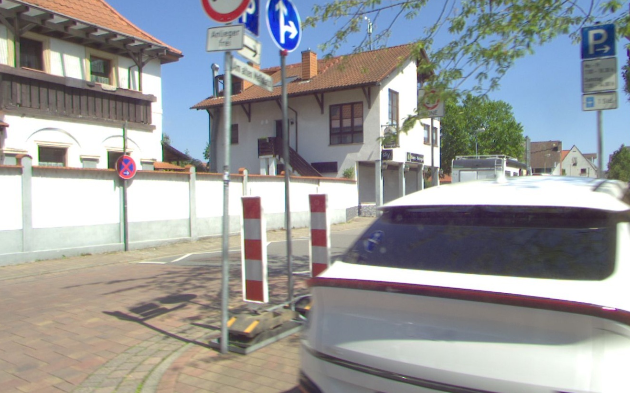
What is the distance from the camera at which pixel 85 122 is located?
1462cm

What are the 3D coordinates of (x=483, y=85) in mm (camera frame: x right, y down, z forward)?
(2323, -1474, 6313)

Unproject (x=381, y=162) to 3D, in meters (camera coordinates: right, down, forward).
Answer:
(3.65, -1.78, 25.06)

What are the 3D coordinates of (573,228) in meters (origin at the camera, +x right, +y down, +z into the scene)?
(1.12, 0.13, 1.95)

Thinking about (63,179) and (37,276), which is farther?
(63,179)

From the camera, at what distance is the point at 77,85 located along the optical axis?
14.3 m

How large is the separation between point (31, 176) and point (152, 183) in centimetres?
312

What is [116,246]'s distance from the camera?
12.4 m

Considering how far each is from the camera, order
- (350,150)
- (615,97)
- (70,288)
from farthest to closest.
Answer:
(350,150) → (70,288) → (615,97)

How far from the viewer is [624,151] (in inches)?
2811

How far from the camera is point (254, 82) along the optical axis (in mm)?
4846

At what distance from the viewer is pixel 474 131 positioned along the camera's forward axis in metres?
55.0

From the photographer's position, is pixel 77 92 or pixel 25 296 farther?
pixel 77 92

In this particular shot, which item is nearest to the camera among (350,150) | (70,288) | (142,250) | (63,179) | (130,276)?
(70,288)

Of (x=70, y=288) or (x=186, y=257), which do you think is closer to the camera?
(x=70, y=288)

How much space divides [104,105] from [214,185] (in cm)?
409

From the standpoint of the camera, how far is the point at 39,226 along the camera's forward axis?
11.0m

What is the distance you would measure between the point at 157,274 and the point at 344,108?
1943cm

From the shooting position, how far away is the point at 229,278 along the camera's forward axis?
839 centimetres

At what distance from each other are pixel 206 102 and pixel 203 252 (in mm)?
20557

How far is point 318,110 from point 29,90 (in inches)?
636

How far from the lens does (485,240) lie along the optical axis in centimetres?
203

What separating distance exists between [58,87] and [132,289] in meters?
9.03
